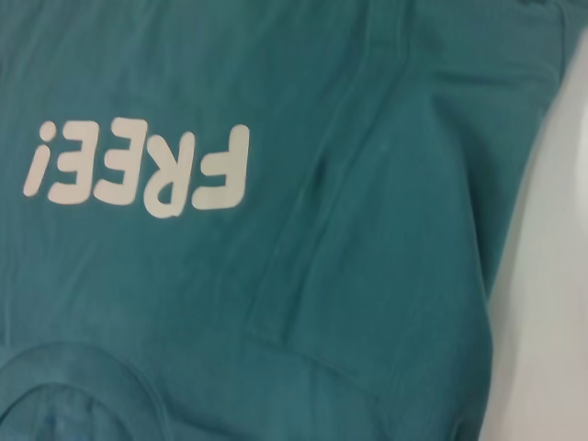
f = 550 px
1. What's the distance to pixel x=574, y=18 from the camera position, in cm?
It's 24.4cm away.
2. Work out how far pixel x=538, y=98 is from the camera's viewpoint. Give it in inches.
It's roughly 9.6in from the lens.
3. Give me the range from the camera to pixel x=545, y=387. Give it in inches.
That's 8.5in.
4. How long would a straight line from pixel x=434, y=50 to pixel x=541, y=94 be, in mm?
About 54mm, straight-line.
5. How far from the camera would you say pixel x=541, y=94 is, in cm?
Close to 24.3cm.
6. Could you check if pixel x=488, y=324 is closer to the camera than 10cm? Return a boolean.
false
